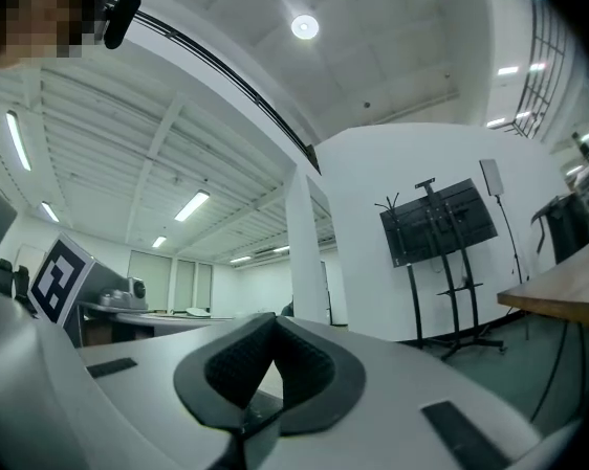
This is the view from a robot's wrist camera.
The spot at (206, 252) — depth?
453 centimetres
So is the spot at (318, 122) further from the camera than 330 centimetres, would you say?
Yes
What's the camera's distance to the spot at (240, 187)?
240 centimetres
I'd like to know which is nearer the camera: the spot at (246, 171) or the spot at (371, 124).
The spot at (246, 171)
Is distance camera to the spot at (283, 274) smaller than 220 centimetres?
No
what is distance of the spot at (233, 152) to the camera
175 centimetres
